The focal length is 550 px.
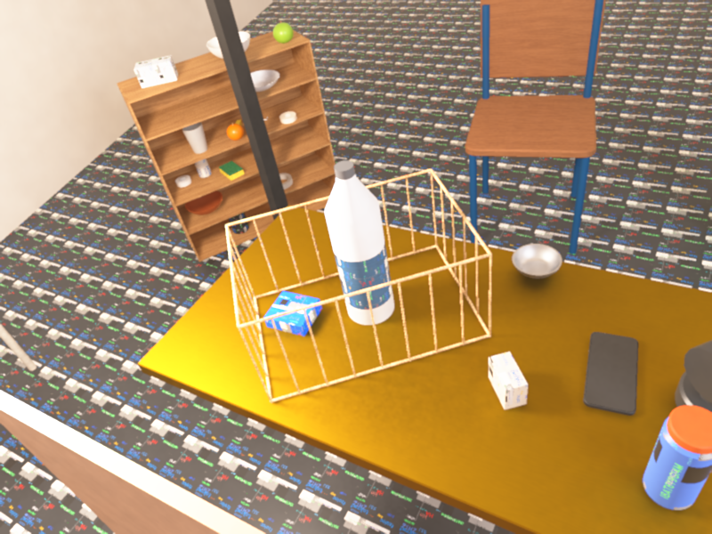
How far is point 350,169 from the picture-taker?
0.83 meters

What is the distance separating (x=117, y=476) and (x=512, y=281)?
0.73 metres

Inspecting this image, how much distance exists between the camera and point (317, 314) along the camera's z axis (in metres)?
1.05

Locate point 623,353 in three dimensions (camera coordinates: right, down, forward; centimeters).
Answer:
(42.2, 13.7, 87.3)

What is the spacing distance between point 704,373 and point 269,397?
2.066 feet

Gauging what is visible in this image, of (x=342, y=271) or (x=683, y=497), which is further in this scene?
(x=342, y=271)

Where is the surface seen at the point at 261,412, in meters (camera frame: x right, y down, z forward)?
(-0.155, 0.238, 0.905)

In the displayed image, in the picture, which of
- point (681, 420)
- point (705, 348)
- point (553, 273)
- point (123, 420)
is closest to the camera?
point (681, 420)

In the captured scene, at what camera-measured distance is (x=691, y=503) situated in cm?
69.0

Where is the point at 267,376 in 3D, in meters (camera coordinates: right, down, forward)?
(-0.152, 0.187, 0.951)

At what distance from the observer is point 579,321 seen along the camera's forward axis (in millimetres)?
944

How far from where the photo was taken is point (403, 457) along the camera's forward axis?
0.81 metres

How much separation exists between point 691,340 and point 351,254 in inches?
22.05

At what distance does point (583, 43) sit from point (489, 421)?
66.19 inches

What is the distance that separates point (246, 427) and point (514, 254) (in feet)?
3.70

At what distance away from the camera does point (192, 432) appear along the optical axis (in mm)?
1810

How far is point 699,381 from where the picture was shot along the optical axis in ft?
2.43

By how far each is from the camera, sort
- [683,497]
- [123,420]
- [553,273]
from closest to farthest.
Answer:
[683,497], [553,273], [123,420]

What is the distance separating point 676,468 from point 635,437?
139mm

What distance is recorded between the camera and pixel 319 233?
48.79 inches

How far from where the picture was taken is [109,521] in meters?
1.00

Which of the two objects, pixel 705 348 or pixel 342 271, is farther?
pixel 342 271

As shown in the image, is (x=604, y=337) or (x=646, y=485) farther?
(x=604, y=337)
